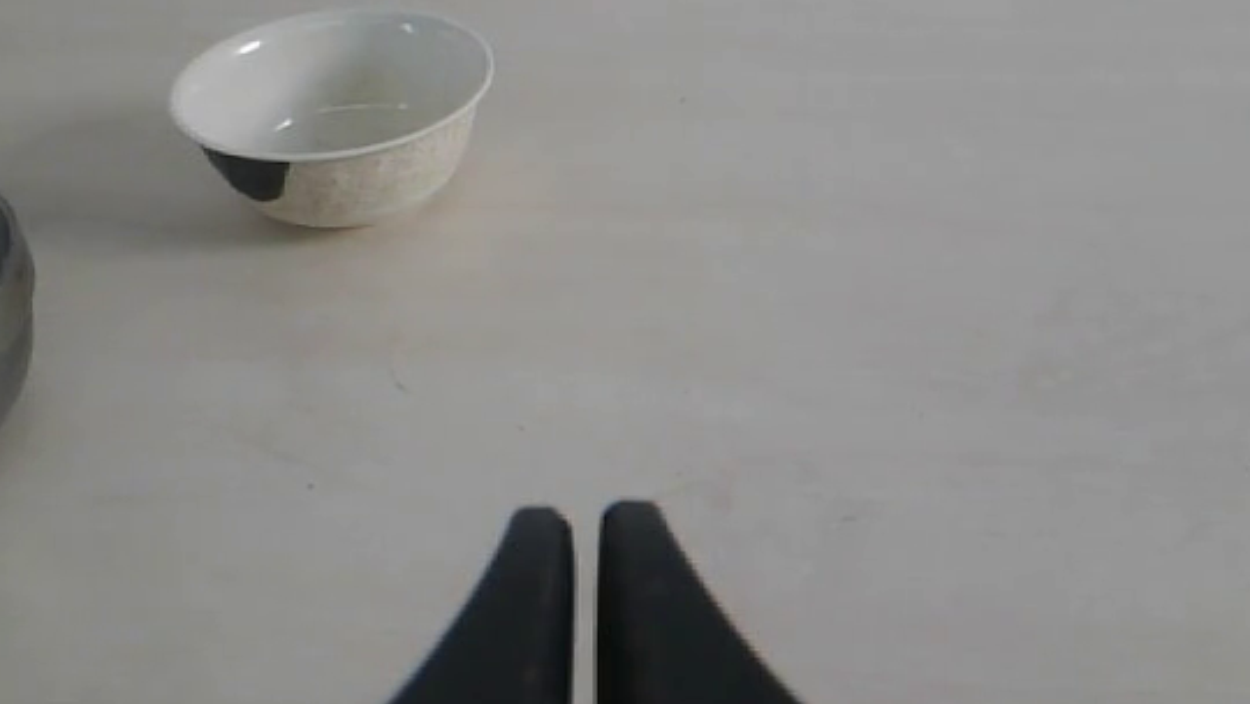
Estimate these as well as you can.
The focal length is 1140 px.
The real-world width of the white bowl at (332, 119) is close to 11.2 cm.
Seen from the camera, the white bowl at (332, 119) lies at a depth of 50.3 cm.
